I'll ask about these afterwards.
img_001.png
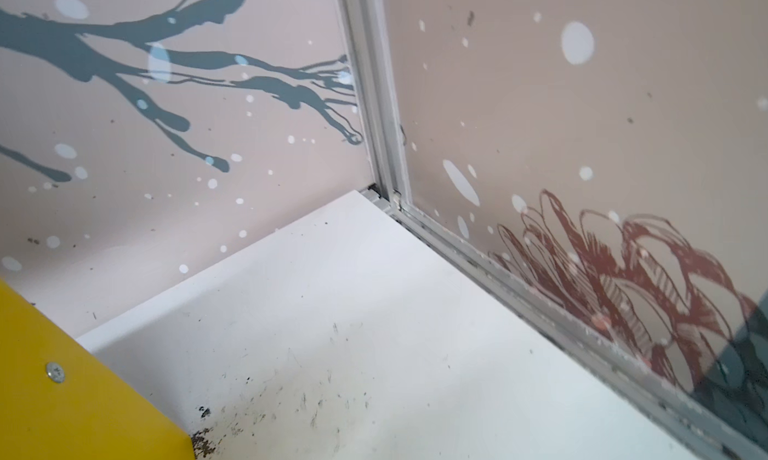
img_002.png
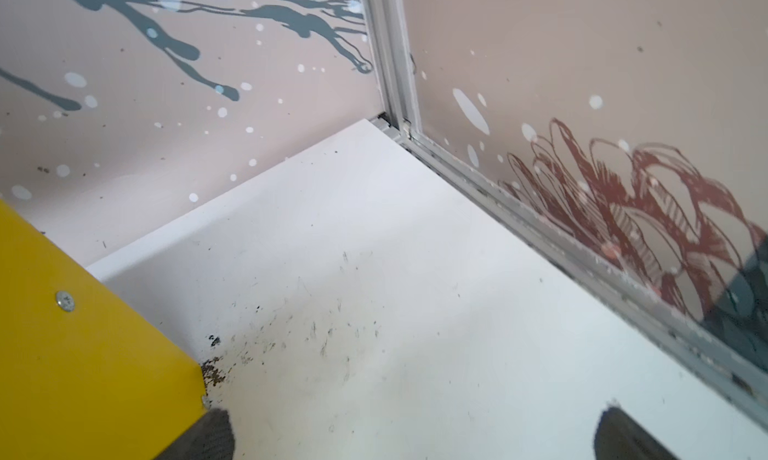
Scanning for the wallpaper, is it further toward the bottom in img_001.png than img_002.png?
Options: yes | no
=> yes
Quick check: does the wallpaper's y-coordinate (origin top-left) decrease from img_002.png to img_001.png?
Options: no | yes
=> no
